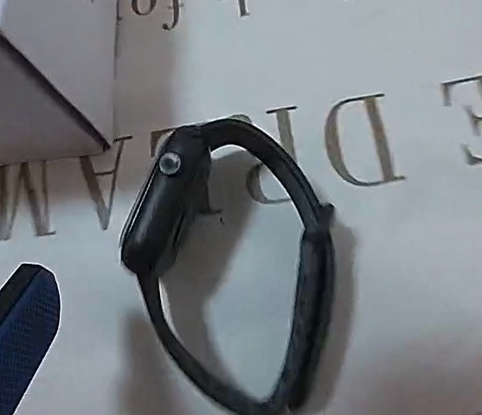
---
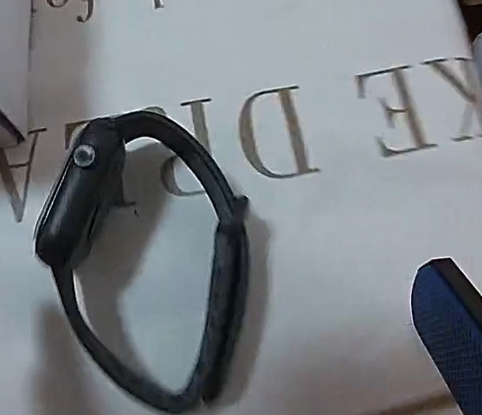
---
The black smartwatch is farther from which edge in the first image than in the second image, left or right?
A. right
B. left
B
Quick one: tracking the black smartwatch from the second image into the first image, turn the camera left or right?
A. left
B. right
B
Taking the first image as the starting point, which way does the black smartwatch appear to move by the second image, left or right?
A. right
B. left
B
